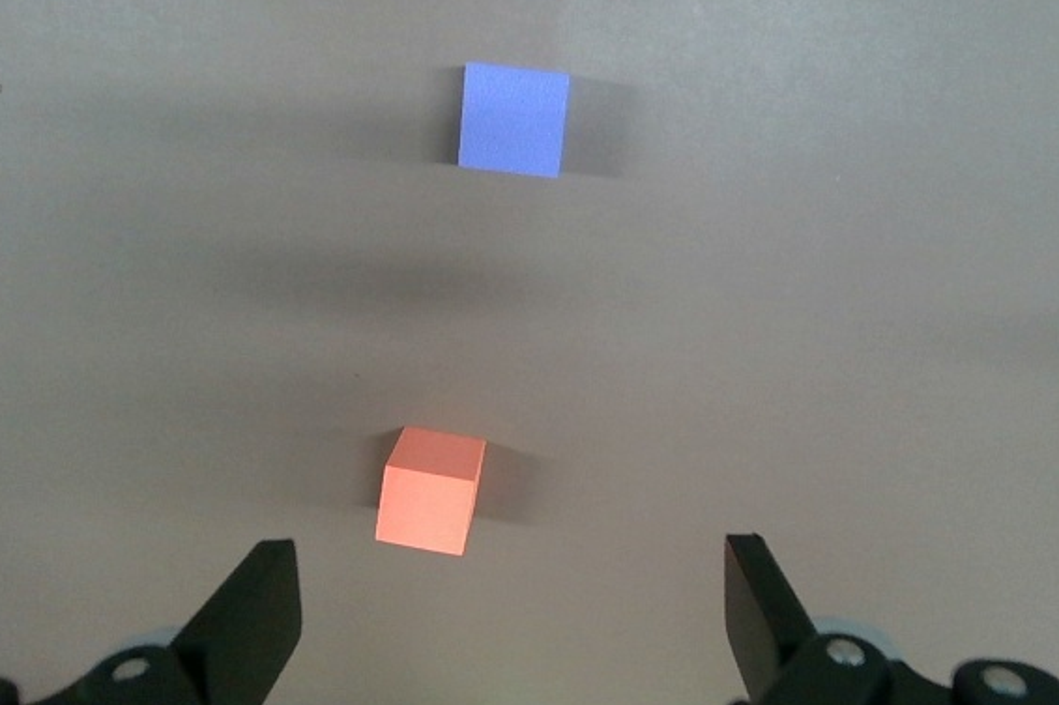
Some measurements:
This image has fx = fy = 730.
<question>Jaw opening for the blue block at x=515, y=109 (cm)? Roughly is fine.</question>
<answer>Roughly 6 centimeters</answer>
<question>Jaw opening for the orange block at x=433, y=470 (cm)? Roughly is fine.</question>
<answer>Roughly 6 centimeters</answer>
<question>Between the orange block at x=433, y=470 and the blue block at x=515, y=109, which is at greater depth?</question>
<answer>The orange block</answer>
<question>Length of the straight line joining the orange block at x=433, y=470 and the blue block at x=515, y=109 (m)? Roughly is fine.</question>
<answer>Roughly 0.25 meters</answer>
